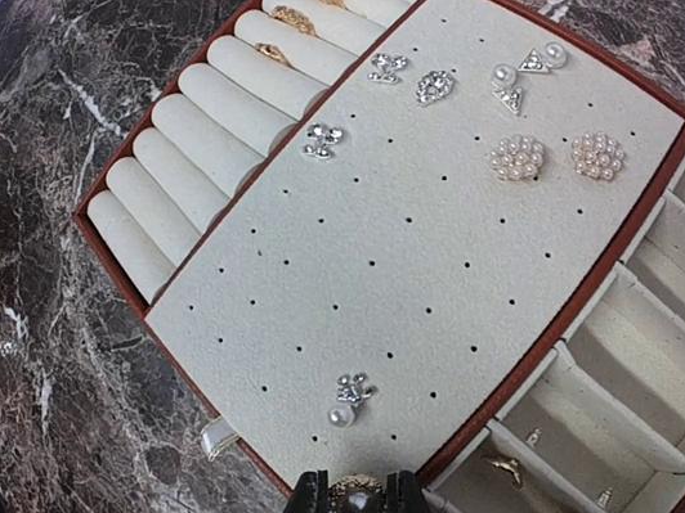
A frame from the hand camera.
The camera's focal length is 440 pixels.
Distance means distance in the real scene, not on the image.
Euclidean point [142, 86]–point [3, 160] = 12.9 cm
which farther point [171, 246] or point [3, 160] = Point [3, 160]
nearest pick (point [461, 442], point [211, 165]) = Point [461, 442]
